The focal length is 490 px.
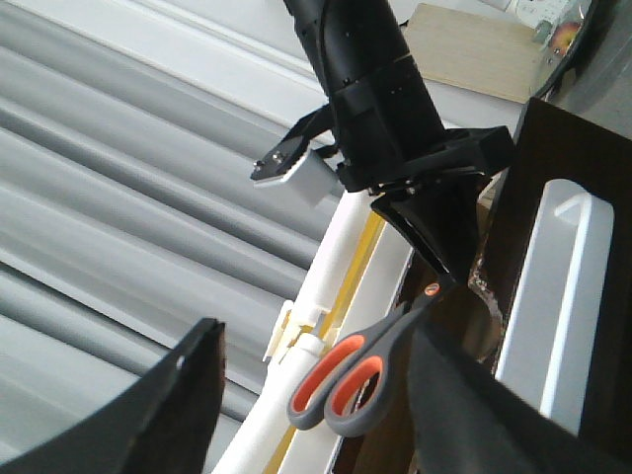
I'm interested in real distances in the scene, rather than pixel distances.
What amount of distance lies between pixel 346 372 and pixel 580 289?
13.2 centimetres

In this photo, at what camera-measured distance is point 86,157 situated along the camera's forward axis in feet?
3.464

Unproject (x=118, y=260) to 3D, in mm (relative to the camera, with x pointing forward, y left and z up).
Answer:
(906, 368, -79)

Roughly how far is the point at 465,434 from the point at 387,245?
0.295 metres

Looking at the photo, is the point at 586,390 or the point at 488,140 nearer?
the point at 586,390

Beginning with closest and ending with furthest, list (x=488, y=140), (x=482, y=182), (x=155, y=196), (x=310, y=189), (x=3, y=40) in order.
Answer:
(x=488, y=140), (x=310, y=189), (x=482, y=182), (x=155, y=196), (x=3, y=40)

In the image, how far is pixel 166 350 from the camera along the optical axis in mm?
819

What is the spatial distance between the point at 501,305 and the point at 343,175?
0.116m

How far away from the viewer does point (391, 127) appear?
26.9cm

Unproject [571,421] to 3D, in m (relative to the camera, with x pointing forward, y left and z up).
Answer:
(0.184, -0.096, -0.076)

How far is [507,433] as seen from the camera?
7.0 centimetres

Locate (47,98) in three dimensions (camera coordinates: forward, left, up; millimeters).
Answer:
(1116, 610, 270)

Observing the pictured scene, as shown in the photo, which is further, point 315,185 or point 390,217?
point 390,217

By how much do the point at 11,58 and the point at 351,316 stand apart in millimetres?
1174

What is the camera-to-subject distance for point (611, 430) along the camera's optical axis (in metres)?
0.212

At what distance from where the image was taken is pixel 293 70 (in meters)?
1.177

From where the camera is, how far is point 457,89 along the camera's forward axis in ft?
4.053

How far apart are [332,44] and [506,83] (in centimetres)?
105.9

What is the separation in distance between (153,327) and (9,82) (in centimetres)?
72.1

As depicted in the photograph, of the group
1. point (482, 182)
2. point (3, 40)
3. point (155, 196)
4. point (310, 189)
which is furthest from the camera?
point (3, 40)

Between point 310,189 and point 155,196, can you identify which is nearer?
point 310,189

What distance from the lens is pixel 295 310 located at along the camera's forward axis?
36.0 centimetres

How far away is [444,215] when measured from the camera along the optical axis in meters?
0.288
